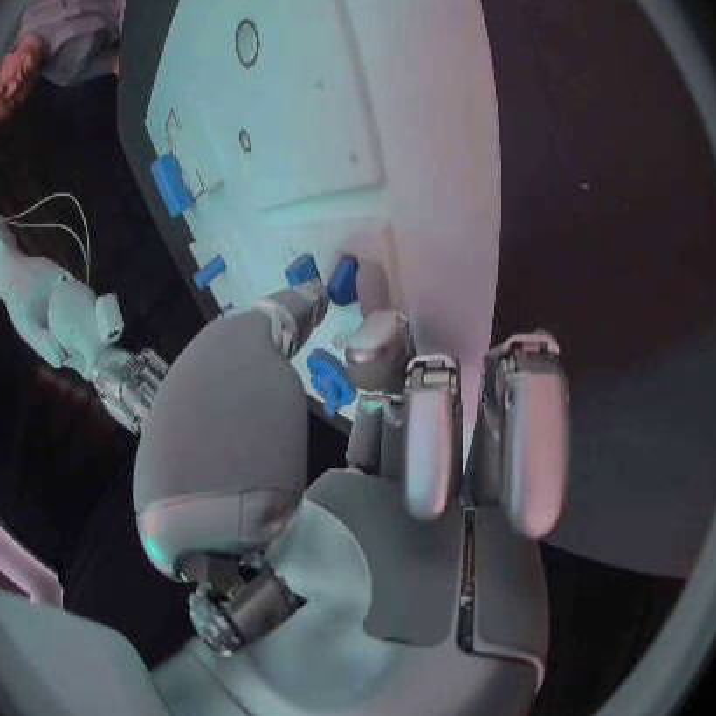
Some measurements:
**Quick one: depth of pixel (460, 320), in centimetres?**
The estimated depth of pixel (460, 320) from the camera is 11.7 cm.

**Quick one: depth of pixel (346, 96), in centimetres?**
The estimated depth of pixel (346, 96) from the camera is 7.3 cm.

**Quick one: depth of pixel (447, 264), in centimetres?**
The estimated depth of pixel (447, 264) from the camera is 10.3 cm.

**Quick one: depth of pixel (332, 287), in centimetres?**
The estimated depth of pixel (332, 287) from the camera is 12.3 cm.

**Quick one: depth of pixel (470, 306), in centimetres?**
The estimated depth of pixel (470, 306) from the camera is 10.9 cm.

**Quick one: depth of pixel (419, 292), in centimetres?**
The estimated depth of pixel (419, 292) from the camera is 12.2 cm.

